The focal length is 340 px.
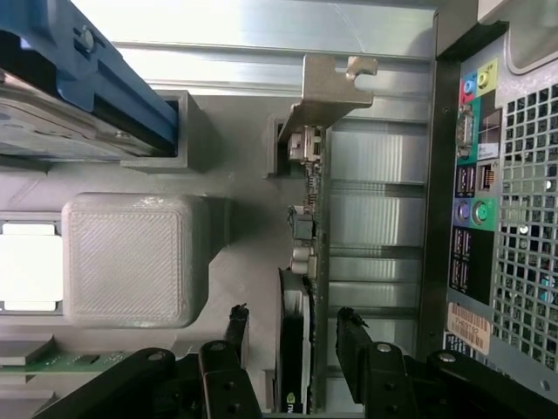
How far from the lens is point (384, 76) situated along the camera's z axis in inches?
8.50

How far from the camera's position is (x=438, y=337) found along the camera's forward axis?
208 mm

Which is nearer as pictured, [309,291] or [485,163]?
[309,291]

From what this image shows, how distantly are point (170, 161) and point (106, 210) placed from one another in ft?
0.344

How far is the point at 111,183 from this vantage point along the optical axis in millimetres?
206

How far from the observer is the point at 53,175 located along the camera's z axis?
20.4 centimetres

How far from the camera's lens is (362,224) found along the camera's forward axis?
22.0cm

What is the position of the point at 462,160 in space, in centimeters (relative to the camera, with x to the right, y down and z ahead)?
(10.6, -3.1, 19.5)

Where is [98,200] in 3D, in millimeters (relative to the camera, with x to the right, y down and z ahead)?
(-37, -3, 70)

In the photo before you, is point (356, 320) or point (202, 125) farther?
point (202, 125)

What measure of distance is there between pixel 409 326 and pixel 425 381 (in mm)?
142

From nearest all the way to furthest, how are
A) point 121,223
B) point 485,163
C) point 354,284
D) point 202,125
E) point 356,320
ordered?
point 121,223, point 356,320, point 485,163, point 202,125, point 354,284

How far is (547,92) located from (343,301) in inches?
5.93

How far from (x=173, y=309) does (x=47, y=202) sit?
180mm

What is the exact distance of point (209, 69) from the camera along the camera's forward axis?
0.699 ft

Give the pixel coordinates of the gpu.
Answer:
(311, 253)

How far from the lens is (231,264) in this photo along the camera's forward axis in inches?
8.35

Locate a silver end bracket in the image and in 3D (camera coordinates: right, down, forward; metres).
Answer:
(328, 92), at (0.013, -0.032, 0.090)

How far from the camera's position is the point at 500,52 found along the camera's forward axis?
16.7 centimetres
